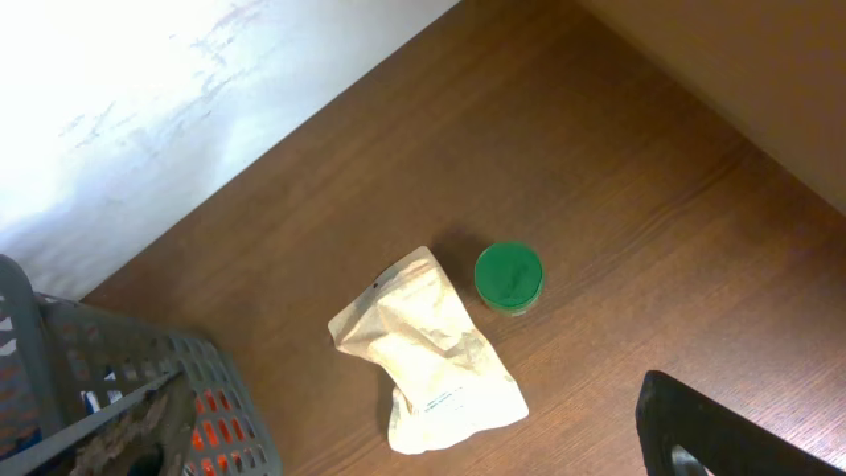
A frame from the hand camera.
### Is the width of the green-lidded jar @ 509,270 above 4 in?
no

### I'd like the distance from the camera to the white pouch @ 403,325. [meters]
Somewhere near 0.471 m.

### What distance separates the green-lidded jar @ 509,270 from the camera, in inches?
Approximately 16.4 in.

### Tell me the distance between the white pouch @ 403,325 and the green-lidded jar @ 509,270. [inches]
About 5.3 in.

